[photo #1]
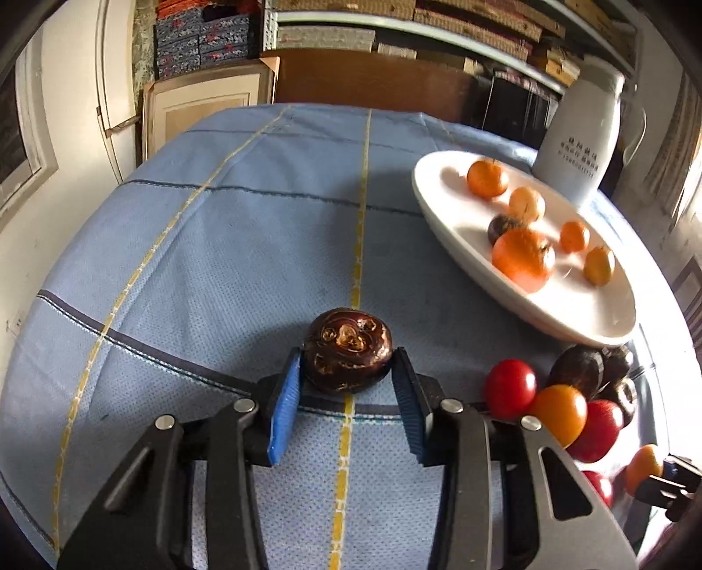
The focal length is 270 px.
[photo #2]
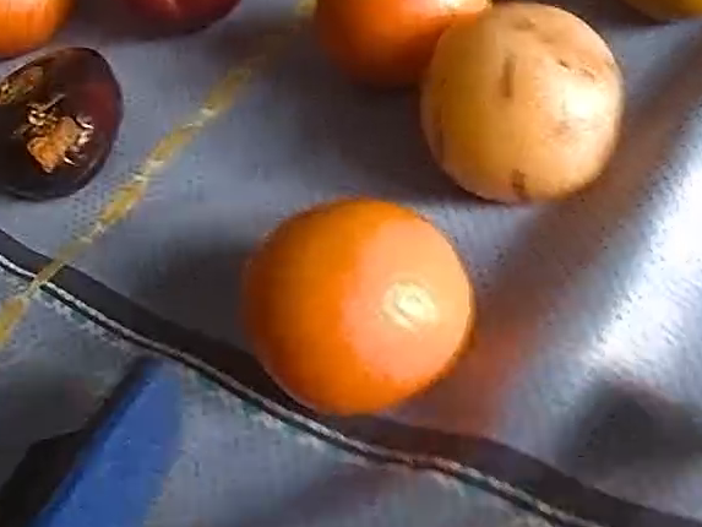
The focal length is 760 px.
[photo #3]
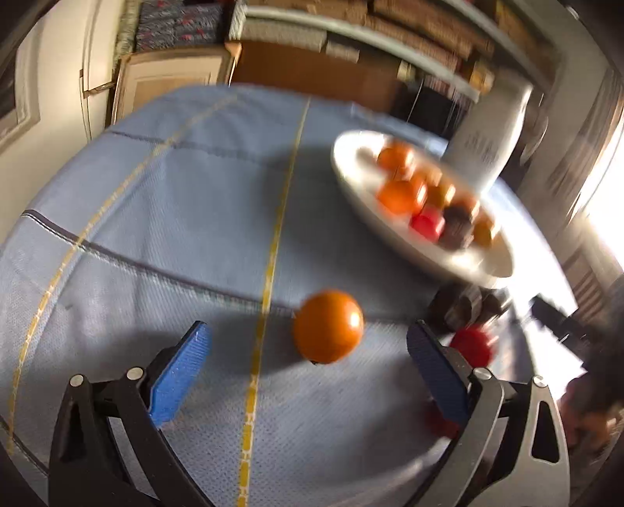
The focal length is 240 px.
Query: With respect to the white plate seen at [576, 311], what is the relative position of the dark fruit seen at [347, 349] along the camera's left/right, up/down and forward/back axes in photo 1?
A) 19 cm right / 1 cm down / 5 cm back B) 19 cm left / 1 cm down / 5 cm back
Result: B
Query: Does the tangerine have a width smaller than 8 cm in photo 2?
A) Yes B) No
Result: A
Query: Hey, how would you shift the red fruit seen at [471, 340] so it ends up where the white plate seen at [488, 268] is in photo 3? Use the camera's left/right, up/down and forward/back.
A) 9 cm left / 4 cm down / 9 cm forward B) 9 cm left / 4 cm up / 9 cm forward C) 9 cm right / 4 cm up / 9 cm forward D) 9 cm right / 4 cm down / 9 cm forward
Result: C
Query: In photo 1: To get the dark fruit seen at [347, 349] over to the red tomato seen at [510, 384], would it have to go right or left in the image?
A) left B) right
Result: B
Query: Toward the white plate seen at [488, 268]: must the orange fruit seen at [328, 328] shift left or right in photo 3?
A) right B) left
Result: A
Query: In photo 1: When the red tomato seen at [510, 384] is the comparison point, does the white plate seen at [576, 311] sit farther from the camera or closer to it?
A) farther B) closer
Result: A
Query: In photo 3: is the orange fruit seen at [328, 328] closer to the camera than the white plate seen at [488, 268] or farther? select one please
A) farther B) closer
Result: B
